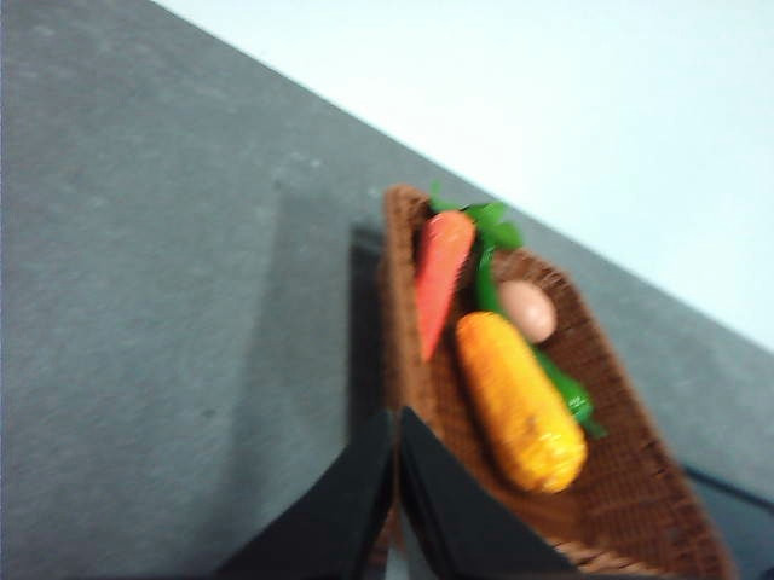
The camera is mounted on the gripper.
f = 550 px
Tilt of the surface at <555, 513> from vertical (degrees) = 89
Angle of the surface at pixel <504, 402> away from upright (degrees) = 16
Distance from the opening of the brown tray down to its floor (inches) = 2
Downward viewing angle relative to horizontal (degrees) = 29
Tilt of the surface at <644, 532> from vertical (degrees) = 29
